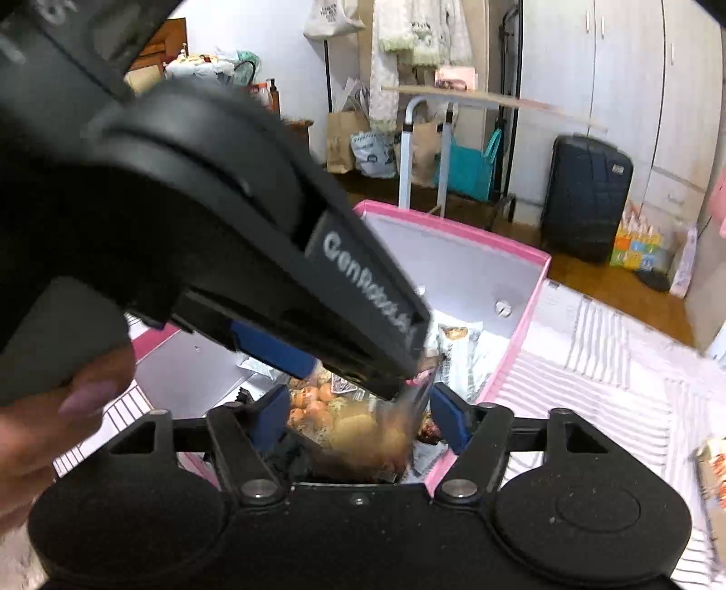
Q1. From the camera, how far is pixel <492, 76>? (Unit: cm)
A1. Roughly 128.7 cm.

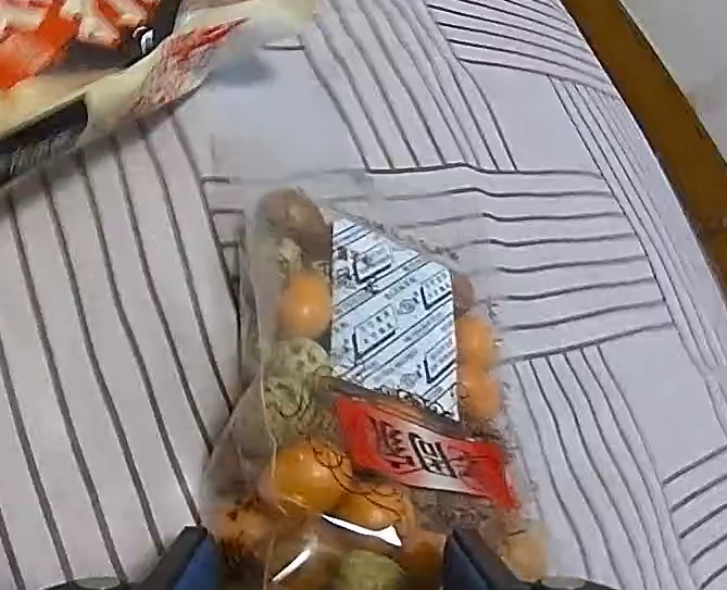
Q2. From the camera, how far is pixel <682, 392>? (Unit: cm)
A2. Roughly 30.4 cm.

